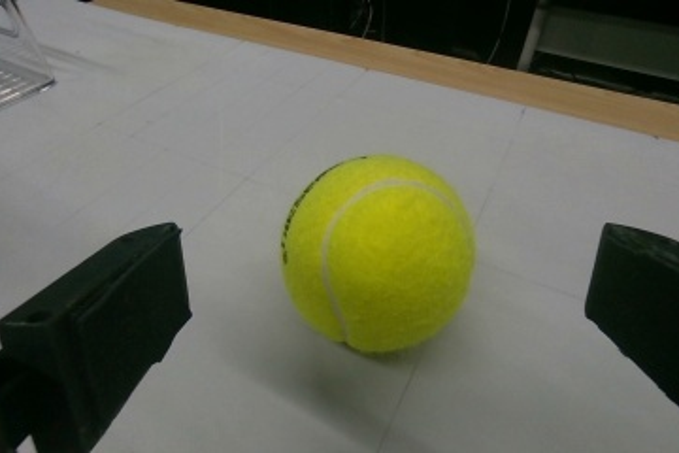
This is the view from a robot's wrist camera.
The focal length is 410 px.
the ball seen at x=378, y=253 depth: 0.11 meters.
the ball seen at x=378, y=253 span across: 0.06 meters.
